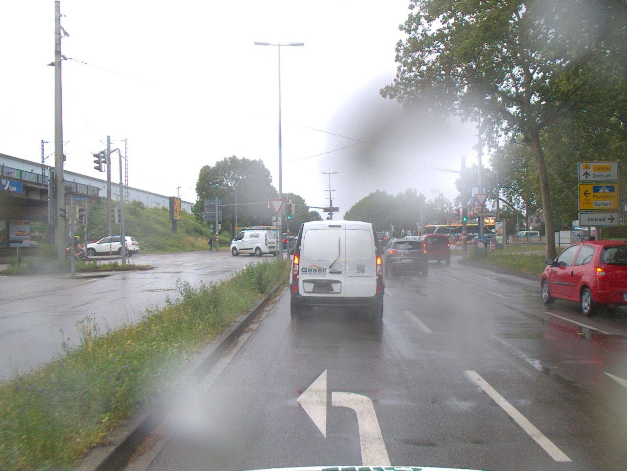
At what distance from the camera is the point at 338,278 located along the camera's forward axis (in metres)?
11.0

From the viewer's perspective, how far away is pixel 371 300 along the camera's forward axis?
11.0 meters

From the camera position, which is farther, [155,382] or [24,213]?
[24,213]

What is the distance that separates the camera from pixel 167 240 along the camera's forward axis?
74.9 meters

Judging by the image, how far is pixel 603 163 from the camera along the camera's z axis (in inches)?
890

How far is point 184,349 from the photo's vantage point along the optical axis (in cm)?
705

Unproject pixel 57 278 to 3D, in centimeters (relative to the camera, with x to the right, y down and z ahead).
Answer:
(-1133, 182, 2848)

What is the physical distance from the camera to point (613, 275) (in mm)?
11716

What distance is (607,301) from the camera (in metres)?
11.8

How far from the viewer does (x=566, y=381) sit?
879 inches

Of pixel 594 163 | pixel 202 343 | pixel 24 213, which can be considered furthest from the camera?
pixel 24 213

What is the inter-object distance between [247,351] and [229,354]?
325 millimetres

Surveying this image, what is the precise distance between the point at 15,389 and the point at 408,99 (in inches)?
978

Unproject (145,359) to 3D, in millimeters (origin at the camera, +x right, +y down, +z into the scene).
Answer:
(-1351, 954, 5168)

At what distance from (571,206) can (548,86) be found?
14.5ft

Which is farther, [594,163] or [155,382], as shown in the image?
[594,163]

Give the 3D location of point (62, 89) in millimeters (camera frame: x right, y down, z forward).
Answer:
(-12701, -7037, 32512)

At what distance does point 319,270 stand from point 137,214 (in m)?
68.7

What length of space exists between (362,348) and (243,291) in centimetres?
371

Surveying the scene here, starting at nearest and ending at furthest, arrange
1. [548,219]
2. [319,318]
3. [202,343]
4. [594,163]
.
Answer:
[202,343]
[319,318]
[594,163]
[548,219]

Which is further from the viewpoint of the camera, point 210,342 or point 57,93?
point 57,93

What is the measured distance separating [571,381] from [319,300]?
49.2 ft

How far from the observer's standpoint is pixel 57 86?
32421mm
